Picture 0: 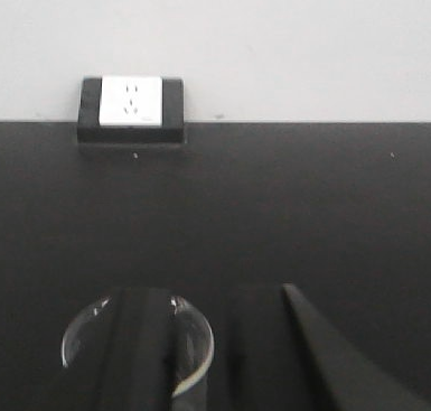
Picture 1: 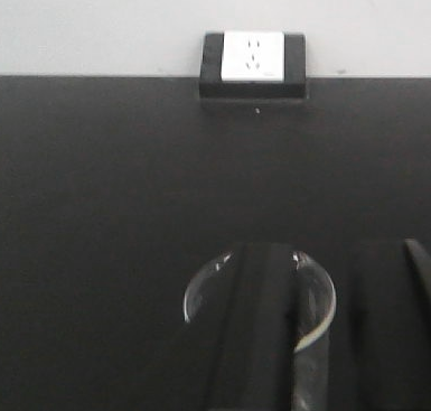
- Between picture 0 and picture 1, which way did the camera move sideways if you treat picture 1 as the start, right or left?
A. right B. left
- A
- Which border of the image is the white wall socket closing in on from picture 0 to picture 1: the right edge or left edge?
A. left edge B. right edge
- B
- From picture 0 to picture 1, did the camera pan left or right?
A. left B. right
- A
